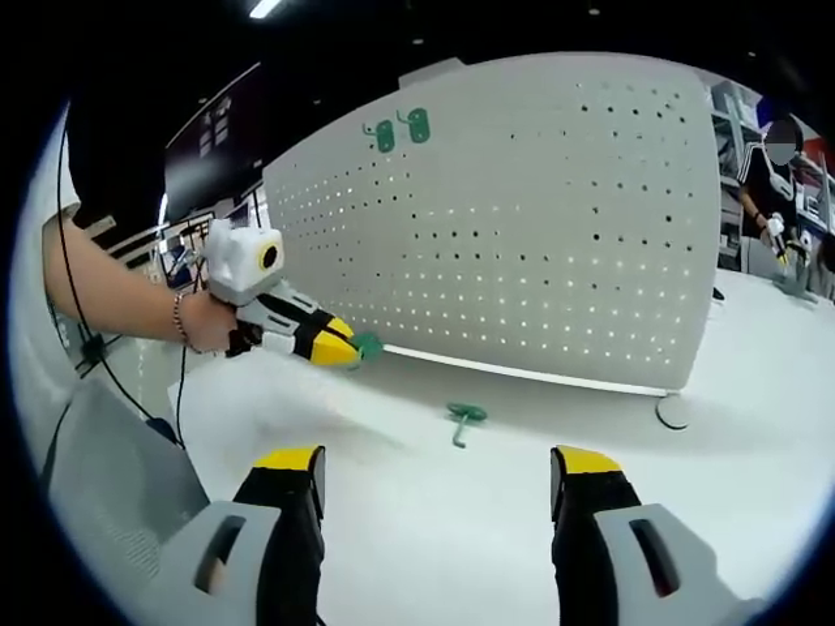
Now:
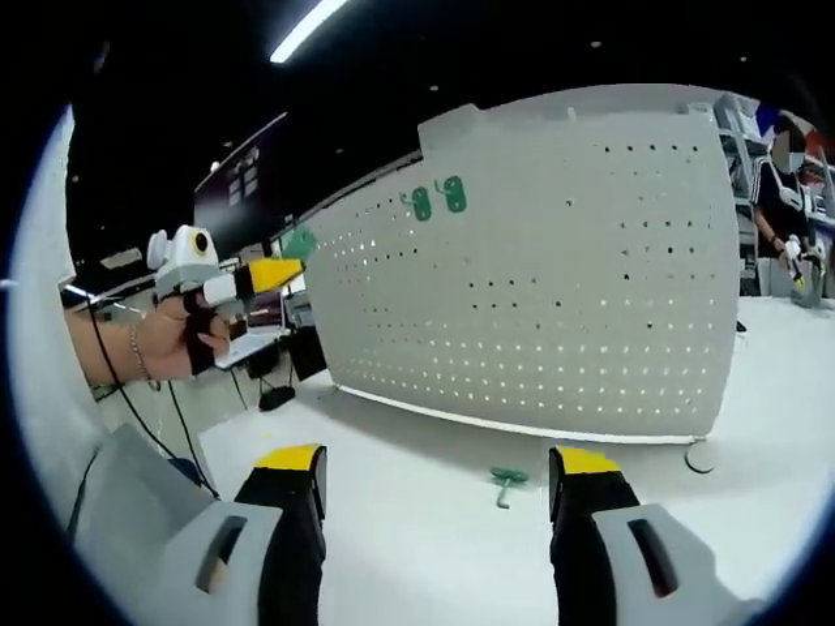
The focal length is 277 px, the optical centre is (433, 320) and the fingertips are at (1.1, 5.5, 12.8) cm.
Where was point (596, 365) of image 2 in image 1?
[562, 302]
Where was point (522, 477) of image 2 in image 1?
[481, 415]
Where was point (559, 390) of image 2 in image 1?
[522, 325]
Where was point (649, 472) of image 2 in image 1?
[617, 421]
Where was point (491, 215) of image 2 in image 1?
[455, 148]
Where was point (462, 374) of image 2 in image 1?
[422, 308]
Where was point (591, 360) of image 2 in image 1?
[557, 296]
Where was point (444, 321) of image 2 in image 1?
[403, 252]
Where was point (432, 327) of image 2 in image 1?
[391, 259]
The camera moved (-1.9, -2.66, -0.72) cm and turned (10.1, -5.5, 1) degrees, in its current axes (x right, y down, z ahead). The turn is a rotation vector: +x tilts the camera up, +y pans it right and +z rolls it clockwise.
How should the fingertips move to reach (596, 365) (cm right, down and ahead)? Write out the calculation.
Same point in image 1: (562, 302)
Lens distortion: too large to triangulate
Depth by eye ≈ 26.9 cm
Right of the camera ≈ 18.3 cm
Down from the camera ≈ 5.0 cm
From the fingertips = (right, down, depth) − fingertips = (18.3, 5.0, 26.9) − (1.1, 5.5, 12.8) = (17.2, -0.5, 14.1) cm
Between the fingers? no
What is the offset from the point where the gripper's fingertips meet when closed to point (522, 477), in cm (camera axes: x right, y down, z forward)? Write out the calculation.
Same point in image 1: (481, 415)
Lens distortion: too large to triangulate
Depth by eye ≈ 25.9 cm
Right of the camera ≈ 9.8 cm
Down from the camera ≈ 17.4 cm
From the fingertips = (right, down, depth) − fingertips = (9.8, 17.4, 25.9) − (1.1, 5.5, 12.8) = (8.7, 11.9, 13.1) cm
Between the fingers? no
